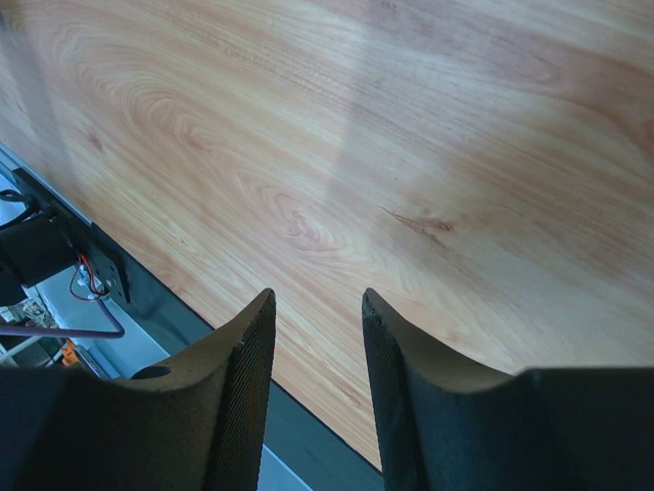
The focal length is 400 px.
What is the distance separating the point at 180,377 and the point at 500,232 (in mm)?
107

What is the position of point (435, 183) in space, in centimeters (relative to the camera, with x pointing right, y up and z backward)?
(3.9, 2.1, -13.6)

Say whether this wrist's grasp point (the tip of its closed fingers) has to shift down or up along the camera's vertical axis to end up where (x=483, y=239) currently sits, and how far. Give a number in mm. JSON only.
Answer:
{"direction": "up", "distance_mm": 22}

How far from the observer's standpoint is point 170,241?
29.8cm

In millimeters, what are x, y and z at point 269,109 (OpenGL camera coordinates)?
(-23, 56, -167)

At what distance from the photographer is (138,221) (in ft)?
1.042

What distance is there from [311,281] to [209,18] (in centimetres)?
12.9

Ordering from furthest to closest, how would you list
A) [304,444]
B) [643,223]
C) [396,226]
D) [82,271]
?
1. [82,271]
2. [304,444]
3. [396,226]
4. [643,223]

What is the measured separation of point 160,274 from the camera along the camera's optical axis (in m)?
0.345

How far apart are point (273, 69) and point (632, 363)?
0.531 feet

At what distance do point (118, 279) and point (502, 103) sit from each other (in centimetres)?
39.2

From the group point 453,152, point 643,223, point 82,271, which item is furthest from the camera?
point 82,271

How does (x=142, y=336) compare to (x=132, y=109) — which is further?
(x=142, y=336)

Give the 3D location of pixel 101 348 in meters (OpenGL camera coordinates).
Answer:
(-0.388, -0.183, -0.688)

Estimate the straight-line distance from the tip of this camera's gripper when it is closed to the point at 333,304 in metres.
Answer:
0.061

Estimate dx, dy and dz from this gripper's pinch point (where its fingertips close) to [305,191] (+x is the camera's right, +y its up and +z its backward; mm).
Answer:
(-7, 44, -29)

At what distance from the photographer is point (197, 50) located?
17.6 cm

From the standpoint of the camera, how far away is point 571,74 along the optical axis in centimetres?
9.7

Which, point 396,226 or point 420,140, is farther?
point 396,226

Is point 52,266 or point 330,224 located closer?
point 330,224

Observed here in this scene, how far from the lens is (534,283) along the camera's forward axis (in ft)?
0.431

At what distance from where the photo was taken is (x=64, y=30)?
23.9 centimetres

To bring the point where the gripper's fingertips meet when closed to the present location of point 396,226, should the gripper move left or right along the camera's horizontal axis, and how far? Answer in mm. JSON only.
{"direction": "right", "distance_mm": 30}

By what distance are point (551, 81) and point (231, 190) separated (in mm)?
158

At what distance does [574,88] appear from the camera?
0.098 meters

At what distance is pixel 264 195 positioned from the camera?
0.199 meters

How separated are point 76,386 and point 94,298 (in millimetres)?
536
